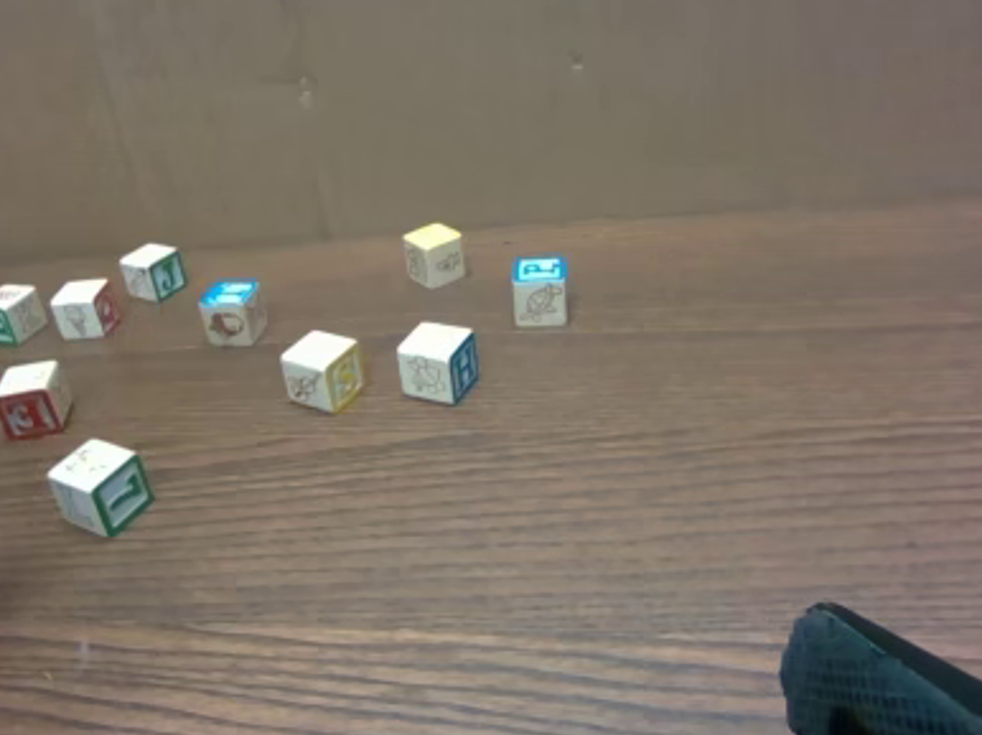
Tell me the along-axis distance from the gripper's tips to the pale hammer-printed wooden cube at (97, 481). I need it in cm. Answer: The along-axis distance from the fingertips to the pale hammer-printed wooden cube at (97, 481) works out to 23.2 cm.
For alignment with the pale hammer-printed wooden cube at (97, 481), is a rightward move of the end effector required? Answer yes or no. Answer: no
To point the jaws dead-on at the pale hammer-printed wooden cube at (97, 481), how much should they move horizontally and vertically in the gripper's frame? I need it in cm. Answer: To center the pale hammer-printed wooden cube at (97, 481) on the tool axis, the gripper moves 13.2 cm left and 13.7 cm down.
